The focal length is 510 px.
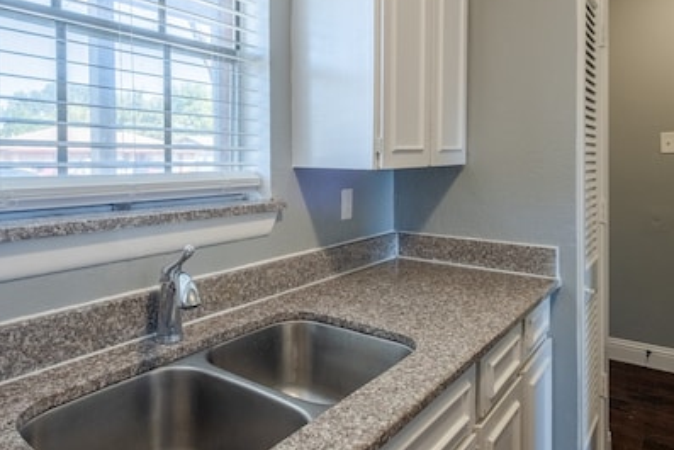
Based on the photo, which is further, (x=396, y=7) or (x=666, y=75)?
(x=666, y=75)

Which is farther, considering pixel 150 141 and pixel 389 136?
pixel 389 136

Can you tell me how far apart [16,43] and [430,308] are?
1.23 metres

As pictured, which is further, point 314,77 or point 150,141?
point 314,77

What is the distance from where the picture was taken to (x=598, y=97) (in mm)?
2108

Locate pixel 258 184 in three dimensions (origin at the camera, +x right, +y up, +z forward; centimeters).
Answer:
(-24, 13, 157)

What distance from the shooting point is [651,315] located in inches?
131

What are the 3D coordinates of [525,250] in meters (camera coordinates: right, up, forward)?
(0.68, -0.08, 1.95)

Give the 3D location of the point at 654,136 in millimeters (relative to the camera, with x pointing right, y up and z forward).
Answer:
(1890, 544, 3191)

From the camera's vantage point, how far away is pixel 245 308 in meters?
1.48

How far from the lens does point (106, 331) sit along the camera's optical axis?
3.75ft

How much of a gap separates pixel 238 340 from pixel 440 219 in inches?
42.8

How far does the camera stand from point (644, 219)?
328 centimetres

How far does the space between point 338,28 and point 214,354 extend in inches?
38.6

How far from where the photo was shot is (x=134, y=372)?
108 centimetres

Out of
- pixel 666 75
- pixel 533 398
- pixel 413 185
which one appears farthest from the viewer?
pixel 666 75

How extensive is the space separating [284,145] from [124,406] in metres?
0.88

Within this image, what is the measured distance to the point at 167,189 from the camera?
131 cm

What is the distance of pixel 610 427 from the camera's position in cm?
265

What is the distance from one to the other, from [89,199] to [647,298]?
3.33 m

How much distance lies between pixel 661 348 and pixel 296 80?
2936 millimetres

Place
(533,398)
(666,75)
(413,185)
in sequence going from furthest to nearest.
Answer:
(666,75) → (413,185) → (533,398)

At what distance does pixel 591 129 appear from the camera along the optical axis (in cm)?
200
